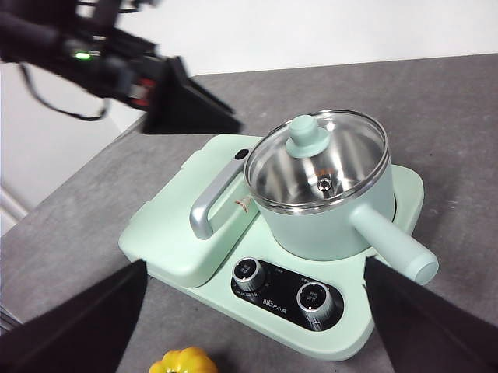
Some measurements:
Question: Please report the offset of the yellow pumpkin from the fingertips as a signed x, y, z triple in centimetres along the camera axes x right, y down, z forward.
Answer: (-6.8, 15.1, 23.8)

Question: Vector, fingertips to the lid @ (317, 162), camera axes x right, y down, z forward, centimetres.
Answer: (6.5, -5.4, 25.1)

